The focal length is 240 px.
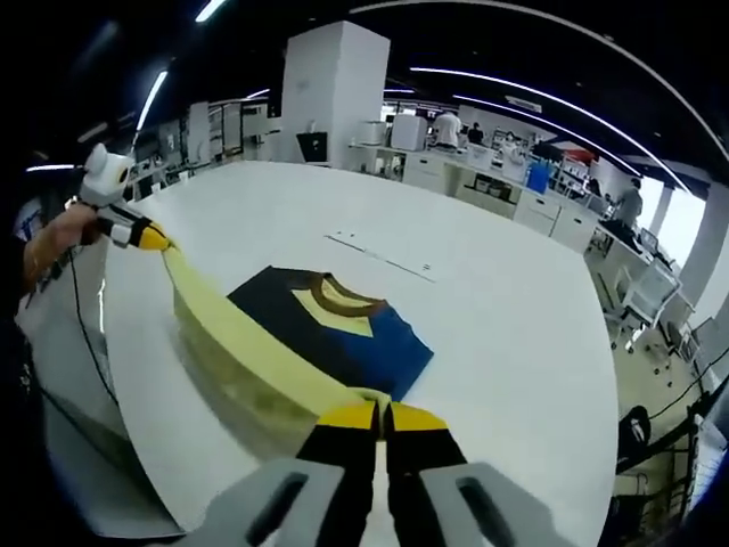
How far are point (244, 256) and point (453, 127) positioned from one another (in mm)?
4515

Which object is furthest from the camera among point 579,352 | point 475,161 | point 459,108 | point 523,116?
point 459,108

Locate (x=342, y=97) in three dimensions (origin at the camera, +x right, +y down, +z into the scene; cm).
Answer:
(-41.8, -228.8, 212.0)

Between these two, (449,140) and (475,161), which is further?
(449,140)

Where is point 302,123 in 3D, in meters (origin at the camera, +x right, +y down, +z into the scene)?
(-0.956, -2.130, 2.387)

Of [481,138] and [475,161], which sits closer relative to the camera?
[475,161]

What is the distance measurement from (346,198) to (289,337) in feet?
2.03

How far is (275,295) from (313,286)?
71 mm

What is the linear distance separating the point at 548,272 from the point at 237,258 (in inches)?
31.57

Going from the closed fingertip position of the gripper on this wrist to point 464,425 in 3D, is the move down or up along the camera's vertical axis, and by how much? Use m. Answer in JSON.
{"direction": "down", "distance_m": 0.107}

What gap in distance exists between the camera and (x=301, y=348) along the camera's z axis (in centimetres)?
30.9

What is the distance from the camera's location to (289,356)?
155 mm

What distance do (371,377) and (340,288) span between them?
0.18m

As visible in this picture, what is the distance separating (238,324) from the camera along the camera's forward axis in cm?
17.6

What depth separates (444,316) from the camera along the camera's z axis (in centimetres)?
38.9

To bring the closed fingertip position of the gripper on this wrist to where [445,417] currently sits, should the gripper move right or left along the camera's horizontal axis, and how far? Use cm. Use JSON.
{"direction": "right", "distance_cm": 7.1}

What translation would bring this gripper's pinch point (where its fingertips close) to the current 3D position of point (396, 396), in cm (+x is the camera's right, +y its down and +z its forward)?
(1.2, 7.0, 14.0)

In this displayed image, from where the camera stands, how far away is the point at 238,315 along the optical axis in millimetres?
183

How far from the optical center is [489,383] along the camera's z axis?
29.2 cm

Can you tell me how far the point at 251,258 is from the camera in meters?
0.47

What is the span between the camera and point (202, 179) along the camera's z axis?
3.730 feet

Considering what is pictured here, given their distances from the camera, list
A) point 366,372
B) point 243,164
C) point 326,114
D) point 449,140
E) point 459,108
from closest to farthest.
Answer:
1. point 366,372
2. point 243,164
3. point 326,114
4. point 449,140
5. point 459,108

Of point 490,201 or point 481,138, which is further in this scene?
point 481,138

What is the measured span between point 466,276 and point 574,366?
29.7 cm

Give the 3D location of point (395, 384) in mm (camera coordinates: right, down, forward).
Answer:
(22, 115, 280)

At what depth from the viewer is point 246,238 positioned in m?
0.54

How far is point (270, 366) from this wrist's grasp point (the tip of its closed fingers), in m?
0.09
